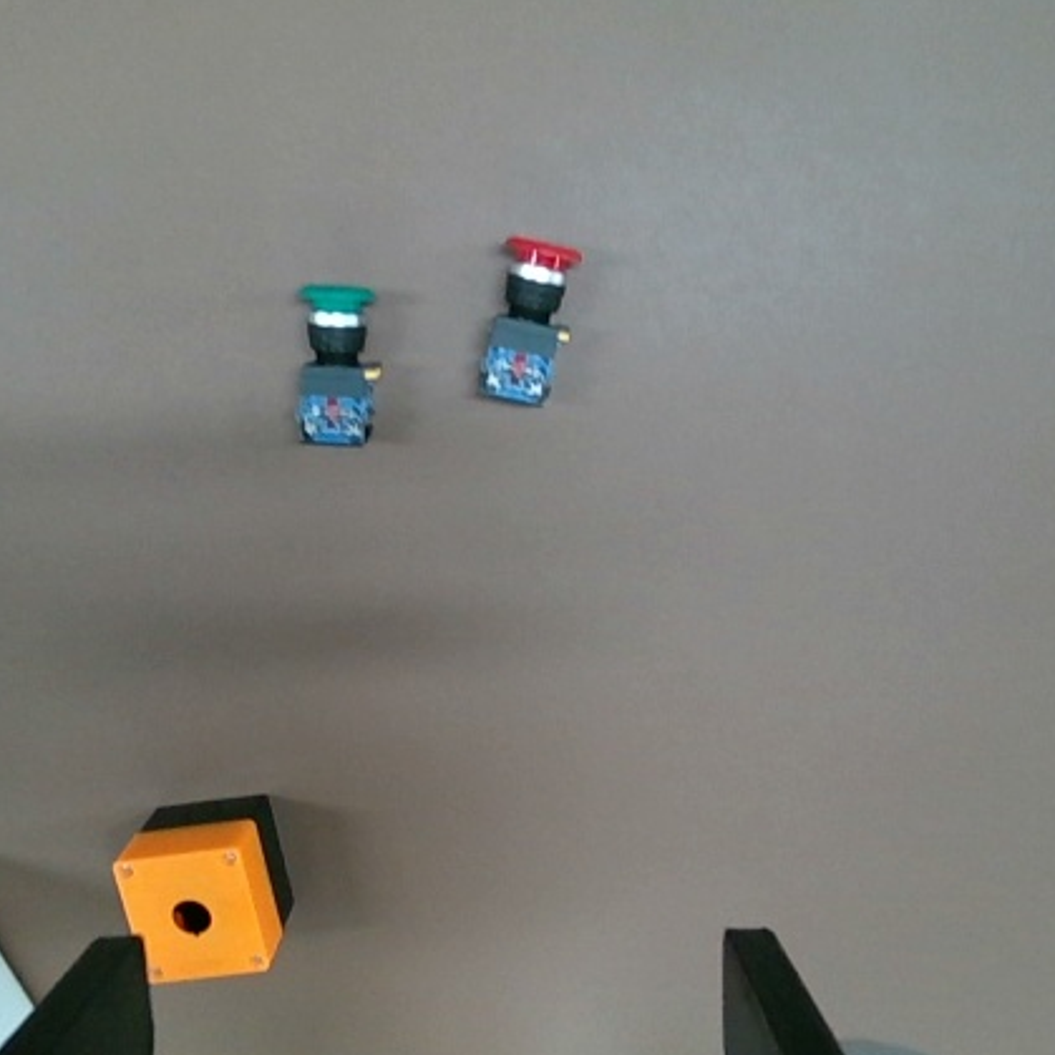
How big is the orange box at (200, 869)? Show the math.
True size ≈ 9.8 cm
Opposite edges: (192, 803), (214, 976)
Size in the image = √((214 - 192)² + (976 - 803)²) = 174 px
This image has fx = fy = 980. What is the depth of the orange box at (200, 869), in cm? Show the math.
Depth = focal length · true size / size in the image = 980 · 9.8 / 174 = 55.2 cm
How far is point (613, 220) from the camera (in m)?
0.488
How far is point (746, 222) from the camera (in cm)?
48.6
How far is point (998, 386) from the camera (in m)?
0.505
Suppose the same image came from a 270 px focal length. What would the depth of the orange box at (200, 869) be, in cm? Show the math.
Depth = focal length · true size / size in the image = 270 · 9.8 / 174 = 15.2 cm
